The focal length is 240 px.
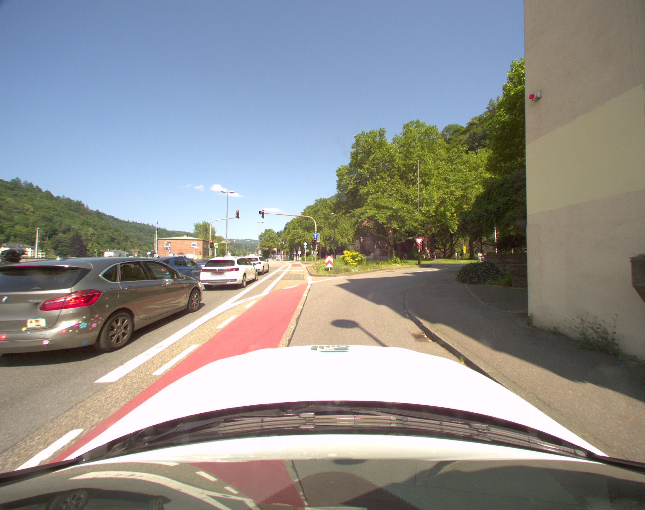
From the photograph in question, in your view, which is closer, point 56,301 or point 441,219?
point 56,301

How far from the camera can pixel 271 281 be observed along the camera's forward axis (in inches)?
534

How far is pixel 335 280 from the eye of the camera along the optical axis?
535 inches

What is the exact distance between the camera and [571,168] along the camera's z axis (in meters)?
3.78

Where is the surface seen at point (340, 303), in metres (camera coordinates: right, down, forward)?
(0.41, 1.53, 7.49)

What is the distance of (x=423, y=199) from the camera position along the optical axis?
30.0 m

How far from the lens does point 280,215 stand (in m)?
26.5

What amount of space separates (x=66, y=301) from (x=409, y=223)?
24.6 meters

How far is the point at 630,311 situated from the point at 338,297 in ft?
21.3

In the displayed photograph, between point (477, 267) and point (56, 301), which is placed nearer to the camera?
point (56, 301)

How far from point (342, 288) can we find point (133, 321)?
24.2 feet

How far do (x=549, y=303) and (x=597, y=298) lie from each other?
700mm

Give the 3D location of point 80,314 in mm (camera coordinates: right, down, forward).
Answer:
(-3570, 865, 3501)

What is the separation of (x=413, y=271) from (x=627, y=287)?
49.8 feet

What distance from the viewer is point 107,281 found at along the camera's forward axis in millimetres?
3955

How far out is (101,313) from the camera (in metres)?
3.76

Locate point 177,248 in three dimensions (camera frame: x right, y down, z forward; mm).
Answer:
(-40730, -1353, 65790)

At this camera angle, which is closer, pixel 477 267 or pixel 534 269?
pixel 534 269

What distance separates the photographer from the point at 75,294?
352cm

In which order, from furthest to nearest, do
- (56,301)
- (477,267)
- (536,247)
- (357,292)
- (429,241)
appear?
(429,241) > (477,267) > (357,292) > (536,247) > (56,301)

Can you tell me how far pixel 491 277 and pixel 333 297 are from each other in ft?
21.9

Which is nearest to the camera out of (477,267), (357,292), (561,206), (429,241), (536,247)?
(561,206)

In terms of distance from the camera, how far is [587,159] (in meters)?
3.58
